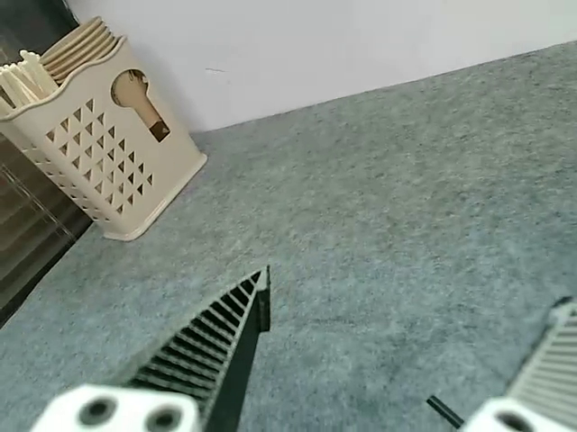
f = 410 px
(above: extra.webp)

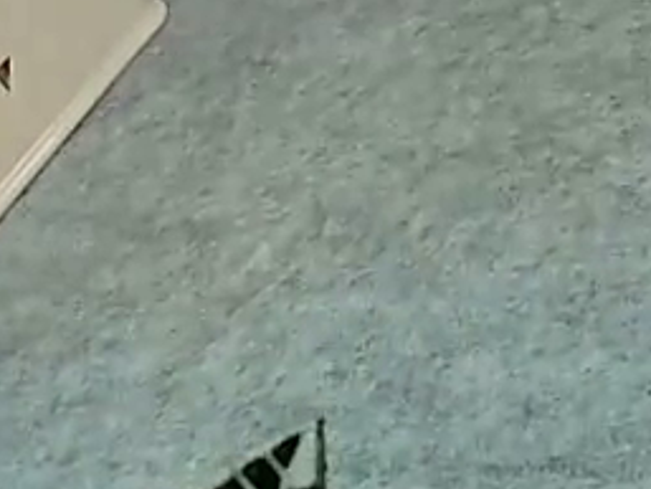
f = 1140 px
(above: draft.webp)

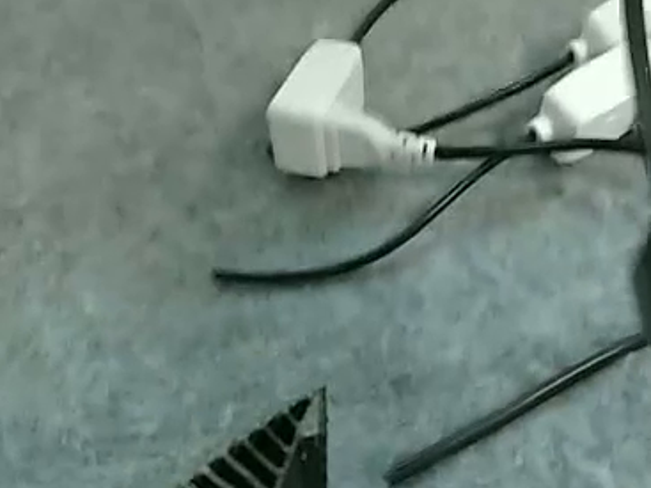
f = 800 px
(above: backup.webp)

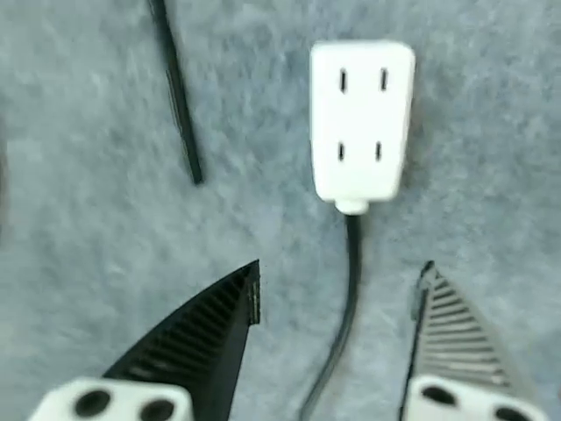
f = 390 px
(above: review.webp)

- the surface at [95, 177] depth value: 152 mm.
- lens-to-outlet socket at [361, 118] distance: 122 mm.
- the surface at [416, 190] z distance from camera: 150 mm.
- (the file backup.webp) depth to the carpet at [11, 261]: 290 mm.
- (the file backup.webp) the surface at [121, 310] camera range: 272 mm.
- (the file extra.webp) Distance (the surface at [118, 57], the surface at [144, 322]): 253 mm.
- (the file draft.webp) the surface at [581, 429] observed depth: 232 mm.
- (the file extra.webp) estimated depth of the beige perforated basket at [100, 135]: 382 mm.
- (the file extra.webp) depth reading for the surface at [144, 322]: 310 mm.
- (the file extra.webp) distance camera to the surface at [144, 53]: 502 mm.
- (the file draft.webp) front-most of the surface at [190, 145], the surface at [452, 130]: The surface at [452, 130].
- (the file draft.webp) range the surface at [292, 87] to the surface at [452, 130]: 79 mm.
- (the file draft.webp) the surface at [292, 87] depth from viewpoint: 389 mm.
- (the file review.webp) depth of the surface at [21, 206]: 158 mm.
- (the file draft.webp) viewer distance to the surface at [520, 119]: 317 mm.
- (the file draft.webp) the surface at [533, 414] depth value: 241 mm.
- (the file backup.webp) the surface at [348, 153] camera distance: 281 mm.
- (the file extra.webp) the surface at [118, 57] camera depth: 391 mm.
